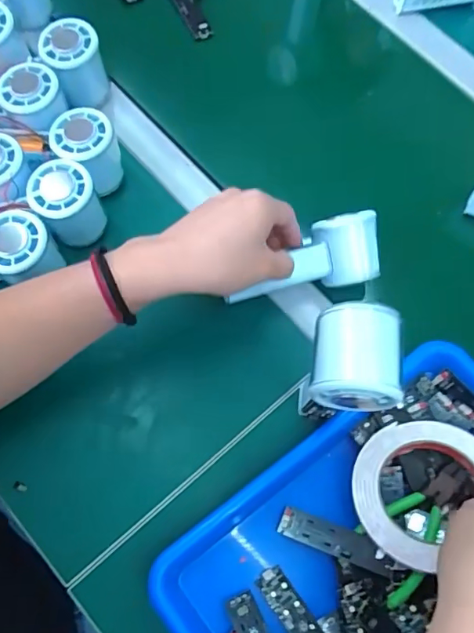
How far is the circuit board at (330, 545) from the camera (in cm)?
38.5
